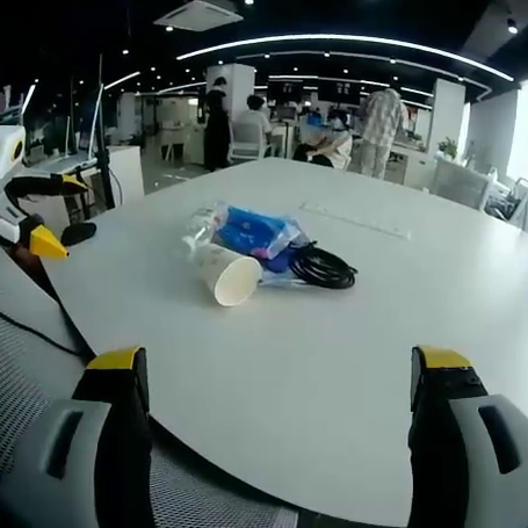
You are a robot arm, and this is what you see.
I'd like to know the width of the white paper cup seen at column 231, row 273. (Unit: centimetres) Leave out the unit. 8.9
